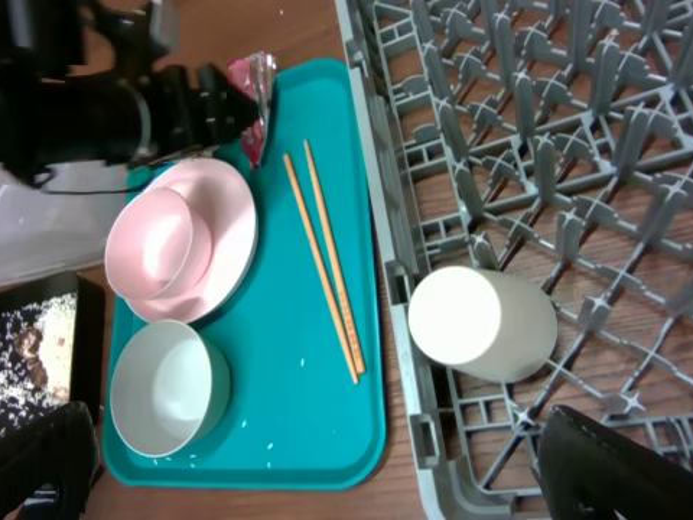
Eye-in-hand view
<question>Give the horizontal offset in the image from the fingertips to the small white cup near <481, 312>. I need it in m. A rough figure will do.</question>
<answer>0.09 m right</answer>
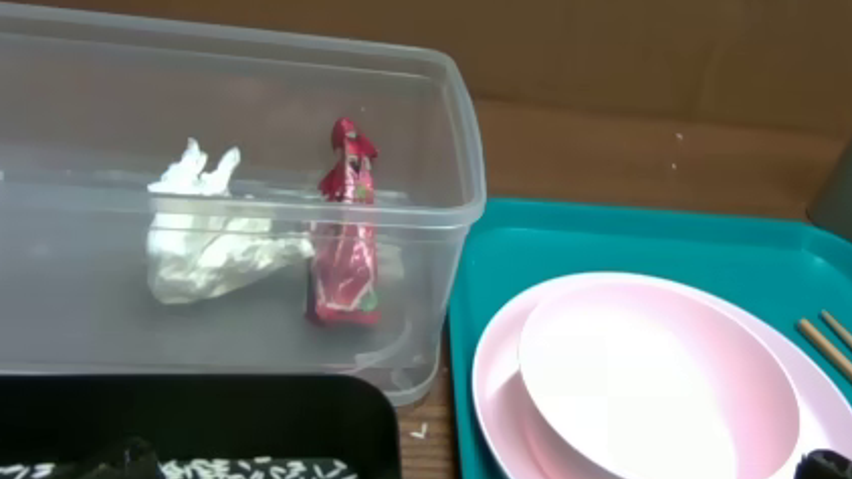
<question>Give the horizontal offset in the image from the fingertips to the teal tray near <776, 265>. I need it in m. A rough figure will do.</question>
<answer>0.20 m right</answer>
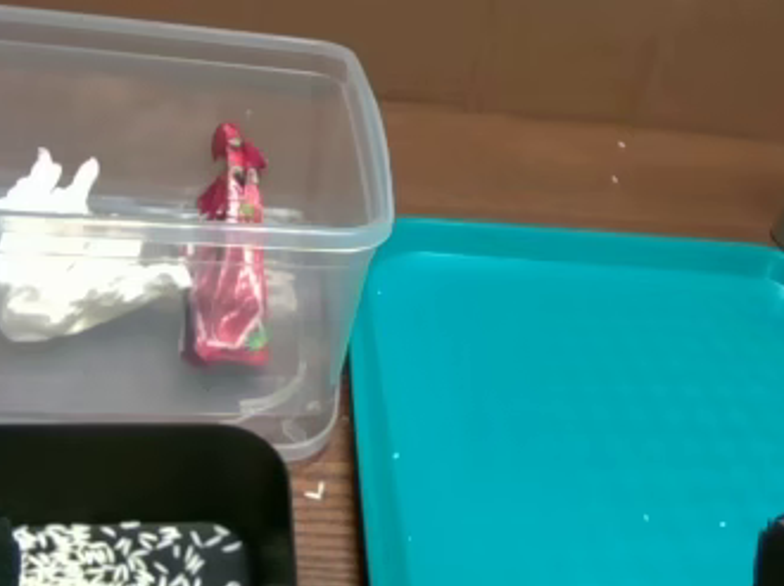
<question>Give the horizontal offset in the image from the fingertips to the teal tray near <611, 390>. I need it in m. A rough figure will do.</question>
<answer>0.11 m right</answer>
